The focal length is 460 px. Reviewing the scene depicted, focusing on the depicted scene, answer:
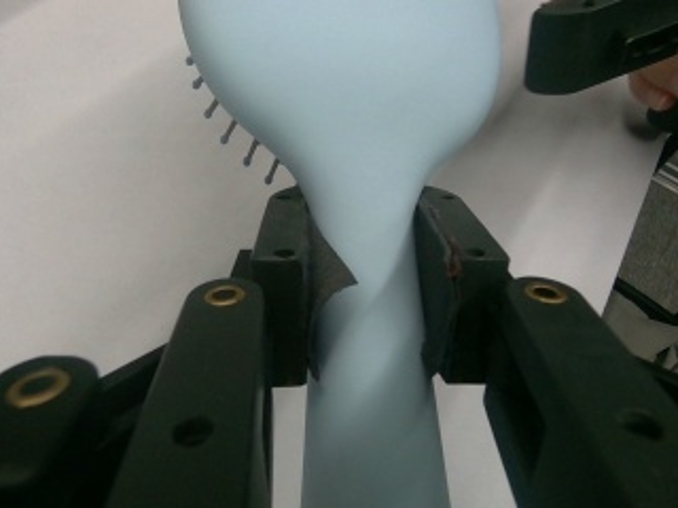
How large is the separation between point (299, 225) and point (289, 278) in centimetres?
1.8

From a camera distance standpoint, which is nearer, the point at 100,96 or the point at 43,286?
the point at 43,286

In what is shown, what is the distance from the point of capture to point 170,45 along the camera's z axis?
20.6 centimetres

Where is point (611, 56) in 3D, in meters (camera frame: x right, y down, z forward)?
(0.068, -0.049, 0.114)

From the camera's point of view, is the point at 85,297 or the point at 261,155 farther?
the point at 261,155

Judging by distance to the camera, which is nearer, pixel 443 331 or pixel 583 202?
pixel 443 331

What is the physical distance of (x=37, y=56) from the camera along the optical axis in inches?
7.55

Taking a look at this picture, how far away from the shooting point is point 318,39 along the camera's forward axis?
79mm

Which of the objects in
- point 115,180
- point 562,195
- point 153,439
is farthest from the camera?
point 562,195

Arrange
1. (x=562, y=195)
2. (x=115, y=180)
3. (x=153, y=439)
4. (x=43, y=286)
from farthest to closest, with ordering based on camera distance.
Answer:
(x=562, y=195) → (x=115, y=180) → (x=43, y=286) → (x=153, y=439)

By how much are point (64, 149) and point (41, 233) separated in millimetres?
37

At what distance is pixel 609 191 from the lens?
209 mm

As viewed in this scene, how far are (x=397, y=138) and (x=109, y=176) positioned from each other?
130 mm

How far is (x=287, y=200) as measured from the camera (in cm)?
10.5

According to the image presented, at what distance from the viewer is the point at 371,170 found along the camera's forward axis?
91mm

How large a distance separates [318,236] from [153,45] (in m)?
0.160

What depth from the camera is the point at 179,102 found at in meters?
0.192

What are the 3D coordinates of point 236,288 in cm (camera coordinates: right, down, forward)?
(-1.7, 0.6, 7.4)

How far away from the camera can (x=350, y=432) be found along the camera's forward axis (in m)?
0.080

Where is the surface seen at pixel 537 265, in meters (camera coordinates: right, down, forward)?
(0.080, 0.005, 0.185)

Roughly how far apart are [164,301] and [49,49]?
0.129 meters

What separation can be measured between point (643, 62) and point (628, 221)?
0.102 m

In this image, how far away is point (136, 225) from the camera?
0.542 ft
